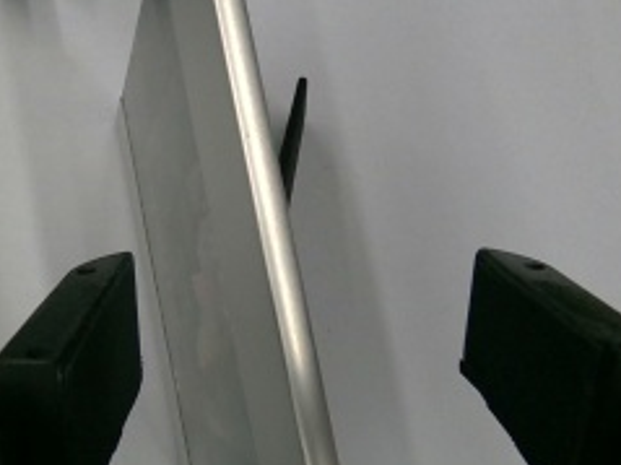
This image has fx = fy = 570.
Query: From this vantage point, how far off is point 196,292? Answer in a sentence.
Result: Point 196,292 lies at roughly 15.6 centimeters from the camera.
Query: How far apart, point to point, are point 35,279 and point 489,315? Answer in a sentence.
Result: In the real scene, point 35,279 and point 489,315 are separated by 19.7 centimeters, point to point.
Query: what is distance of point 583,271 to the camera
Answer in a sentence.
Result: From the lens, point 583,271 is about 27.9 centimeters away.
Query: what is distance of point 489,315 to the camera
Answer in a sentence.
Result: Point 489,315 is at a depth of 9.7 centimeters.
Query: Which is farther out, point 346,6 or point 35,279? Answer in a sentence.
Result: Between point 346,6 and point 35,279, the one lying at greater depth is point 346,6.
Query: Say the depth of point 131,14. Answer in a sentence.
Result: Point 131,14 appears at a camera distance of 24.9 centimeters.
Query: Estimate how far from the lens point 468,440 is. Answer in a sentence.
Result: The range from the camera to point 468,440 is 25.9 centimeters.
